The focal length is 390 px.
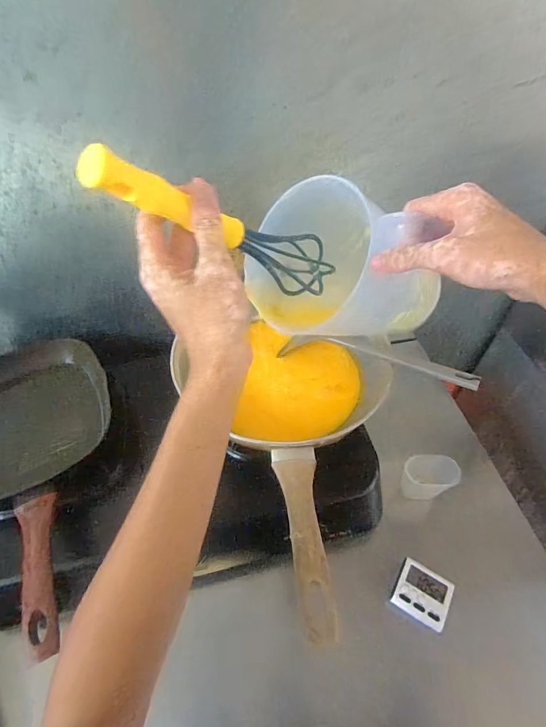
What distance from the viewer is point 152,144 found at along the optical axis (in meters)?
0.466

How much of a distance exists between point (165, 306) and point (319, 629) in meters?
0.299

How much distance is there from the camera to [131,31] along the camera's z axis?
15.21 inches

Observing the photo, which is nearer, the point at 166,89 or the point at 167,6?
the point at 167,6

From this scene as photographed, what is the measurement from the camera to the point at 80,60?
1.294 feet

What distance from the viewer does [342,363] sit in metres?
0.610

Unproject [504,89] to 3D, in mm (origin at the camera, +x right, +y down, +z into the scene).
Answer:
(297, -350, 498)

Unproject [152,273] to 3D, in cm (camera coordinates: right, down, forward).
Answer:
(-8.2, -6.1, 26.4)

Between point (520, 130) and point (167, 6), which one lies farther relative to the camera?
point (520, 130)

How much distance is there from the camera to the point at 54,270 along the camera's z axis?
57.4 centimetres

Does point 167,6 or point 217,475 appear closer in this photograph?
point 217,475

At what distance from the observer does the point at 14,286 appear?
57.7cm

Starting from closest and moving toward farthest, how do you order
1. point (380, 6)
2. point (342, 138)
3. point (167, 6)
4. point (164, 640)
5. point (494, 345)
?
1. point (164, 640)
2. point (167, 6)
3. point (380, 6)
4. point (342, 138)
5. point (494, 345)

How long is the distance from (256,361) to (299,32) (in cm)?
40.5

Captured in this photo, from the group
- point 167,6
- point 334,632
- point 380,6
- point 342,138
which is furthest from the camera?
point 342,138

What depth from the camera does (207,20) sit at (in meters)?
0.392

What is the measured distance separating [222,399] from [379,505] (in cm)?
43.7

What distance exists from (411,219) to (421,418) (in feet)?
1.538

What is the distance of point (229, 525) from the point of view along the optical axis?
601 millimetres

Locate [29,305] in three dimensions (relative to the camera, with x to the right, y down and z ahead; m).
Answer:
(-0.382, -0.090, 0.609)

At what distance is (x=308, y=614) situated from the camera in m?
0.342

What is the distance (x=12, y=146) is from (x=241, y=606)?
26.05 inches

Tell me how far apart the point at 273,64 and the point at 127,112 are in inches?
6.76
